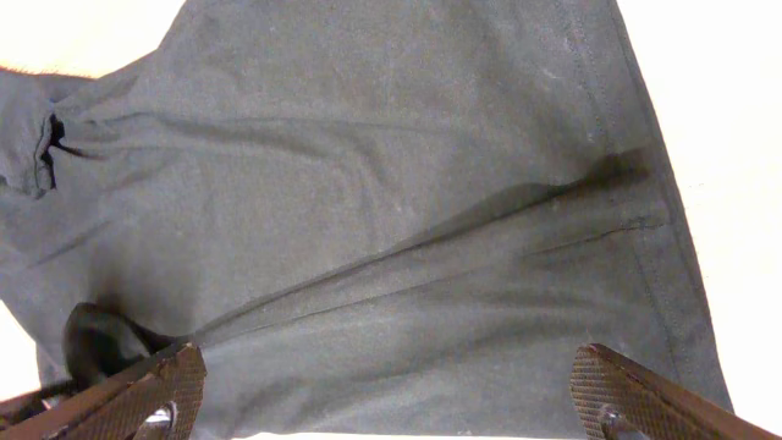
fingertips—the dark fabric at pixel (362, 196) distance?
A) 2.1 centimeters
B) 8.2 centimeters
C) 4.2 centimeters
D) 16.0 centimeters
D
